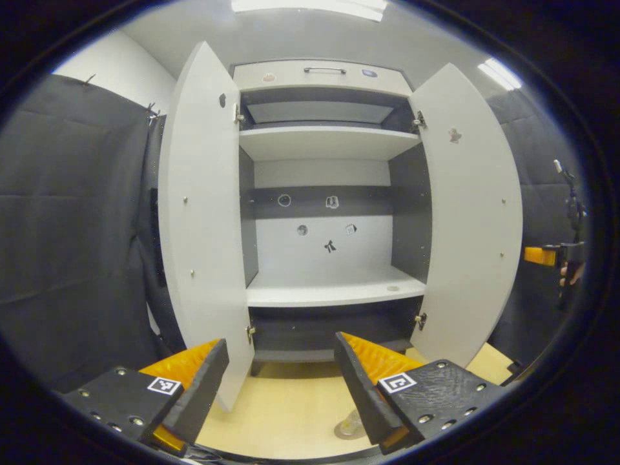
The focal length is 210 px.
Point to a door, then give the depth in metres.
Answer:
(203, 219), 0.264 metres

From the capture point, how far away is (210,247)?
0.283m

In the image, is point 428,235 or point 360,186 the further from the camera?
point 360,186

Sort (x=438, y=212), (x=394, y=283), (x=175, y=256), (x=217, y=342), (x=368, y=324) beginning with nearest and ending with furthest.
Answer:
(x=217, y=342) < (x=175, y=256) < (x=438, y=212) < (x=394, y=283) < (x=368, y=324)

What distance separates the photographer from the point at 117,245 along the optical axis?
2.012 ft

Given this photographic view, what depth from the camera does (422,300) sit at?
0.499 m

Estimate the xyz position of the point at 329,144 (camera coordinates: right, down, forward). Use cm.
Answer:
(6.6, -29.3, 55.9)

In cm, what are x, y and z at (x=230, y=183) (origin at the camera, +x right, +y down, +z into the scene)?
(-15.6, -11.4, 38.4)

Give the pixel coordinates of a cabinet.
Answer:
(322, 77)

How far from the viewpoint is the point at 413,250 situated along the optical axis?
58.6 cm

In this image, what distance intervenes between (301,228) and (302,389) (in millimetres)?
625

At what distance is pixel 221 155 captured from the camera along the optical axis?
328mm

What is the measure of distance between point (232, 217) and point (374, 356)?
0.369 meters

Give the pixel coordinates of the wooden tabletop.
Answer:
[280,413]

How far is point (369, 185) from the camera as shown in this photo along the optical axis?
726 mm

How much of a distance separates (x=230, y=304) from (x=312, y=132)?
48.4 centimetres

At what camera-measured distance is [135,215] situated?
0.741 metres

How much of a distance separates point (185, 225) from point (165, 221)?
0.035 metres

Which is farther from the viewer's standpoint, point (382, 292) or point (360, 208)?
point (360, 208)

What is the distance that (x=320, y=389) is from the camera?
469 mm
